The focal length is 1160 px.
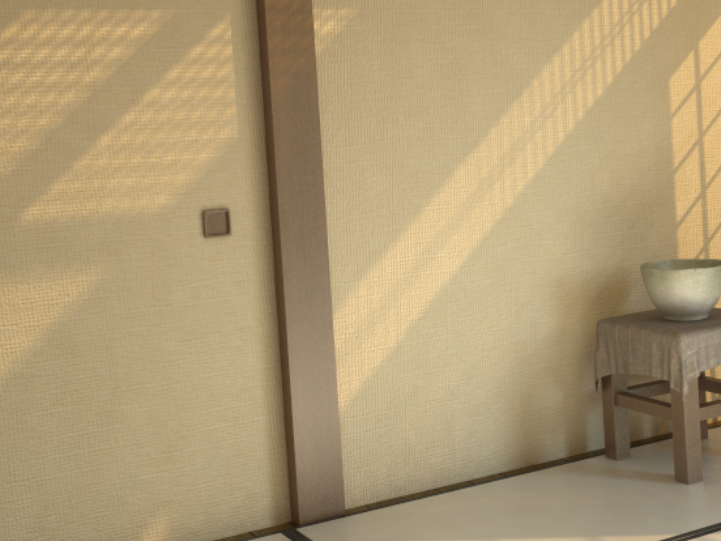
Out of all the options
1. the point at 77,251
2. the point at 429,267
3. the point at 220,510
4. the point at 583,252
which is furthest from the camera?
the point at 583,252

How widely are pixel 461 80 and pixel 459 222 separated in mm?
580

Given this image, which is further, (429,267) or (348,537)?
(429,267)

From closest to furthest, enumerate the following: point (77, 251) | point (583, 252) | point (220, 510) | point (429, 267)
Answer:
point (77, 251) < point (220, 510) < point (429, 267) < point (583, 252)

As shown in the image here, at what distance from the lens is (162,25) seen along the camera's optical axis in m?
4.11

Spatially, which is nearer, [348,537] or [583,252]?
[348,537]

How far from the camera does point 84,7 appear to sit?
3986 mm

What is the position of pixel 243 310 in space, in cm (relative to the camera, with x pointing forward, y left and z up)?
(433, 43, -14)

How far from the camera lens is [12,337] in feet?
13.1

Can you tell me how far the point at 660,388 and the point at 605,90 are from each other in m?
1.32

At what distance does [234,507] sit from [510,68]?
206 cm

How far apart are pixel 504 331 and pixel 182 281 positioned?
1.40m

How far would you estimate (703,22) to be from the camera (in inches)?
205

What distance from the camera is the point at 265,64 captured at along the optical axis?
13.9 ft

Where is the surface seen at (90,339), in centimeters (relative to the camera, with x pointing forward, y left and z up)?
(409, 92, -23)

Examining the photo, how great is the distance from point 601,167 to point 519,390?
1.03 meters

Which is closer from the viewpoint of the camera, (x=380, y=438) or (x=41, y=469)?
(x=41, y=469)

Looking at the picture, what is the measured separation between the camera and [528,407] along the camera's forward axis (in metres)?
4.92

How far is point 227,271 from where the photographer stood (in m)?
4.29

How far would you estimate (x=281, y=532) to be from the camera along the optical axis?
4337 mm

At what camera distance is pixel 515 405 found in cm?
489

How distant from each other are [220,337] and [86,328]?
481mm

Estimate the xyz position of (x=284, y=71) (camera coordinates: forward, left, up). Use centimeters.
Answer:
(424, 28, 73)
